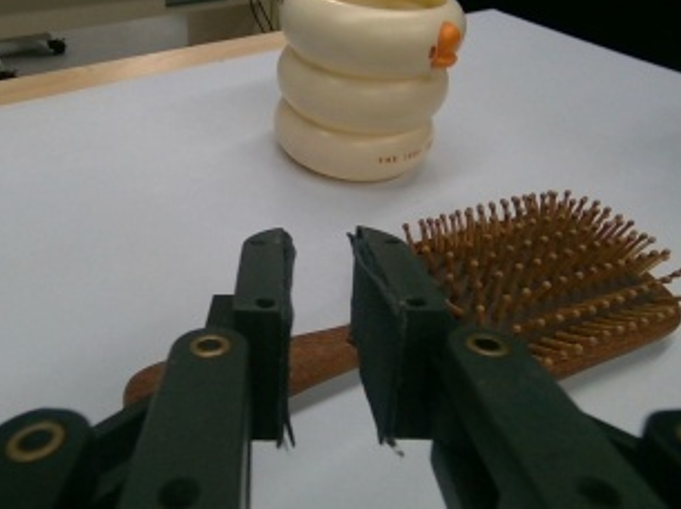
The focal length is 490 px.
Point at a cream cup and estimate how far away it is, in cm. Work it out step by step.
Pixel: (351, 157)
Edge pixels: (277, 135), (425, 155)
Size in pixels = sqrt((425 - 277)**2 + (155 - 135)**2) = 149 px
Real size ~ 9.1 cm
Depth = focal length * real size / size in pixels = 490 * 9.1 / 149 = 29.9 cm
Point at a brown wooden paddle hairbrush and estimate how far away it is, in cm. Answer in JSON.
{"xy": [541, 262], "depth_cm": 20.8}
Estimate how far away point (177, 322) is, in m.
0.209
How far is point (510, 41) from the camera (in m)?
0.518
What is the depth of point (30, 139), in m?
0.316
